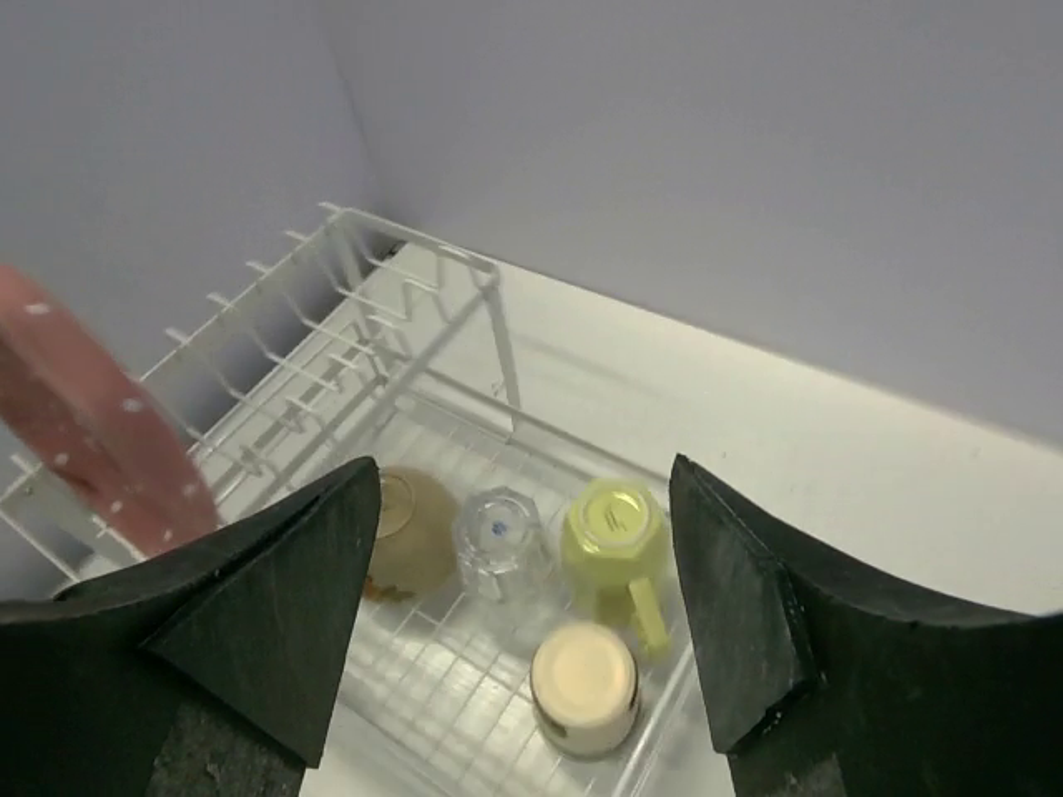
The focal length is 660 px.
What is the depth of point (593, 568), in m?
0.435
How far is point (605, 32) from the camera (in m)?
0.522
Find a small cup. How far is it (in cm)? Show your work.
Position in the image: (585, 684)
Edges: (532, 689), (638, 689)
Span in pixels = 638 - 532 = 106 px
Actual span: about 6.5 cm
Distance = focal length * actual span / span in pixels = 660 * 6.5 / 106 = 40.5 cm
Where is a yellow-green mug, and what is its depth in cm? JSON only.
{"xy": [613, 532], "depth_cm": 42.9}
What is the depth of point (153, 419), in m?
0.276
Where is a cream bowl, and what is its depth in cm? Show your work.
Position in the image: (407, 530)
Edges: (409, 598), (425, 474)
Span in pixels = sqrt((425 - 409)^2 + (598 - 474)^2) = 125 px
Actual span: about 9.8 cm
Distance = focal length * actual span / span in pixels = 660 * 9.8 / 125 = 51.7 cm
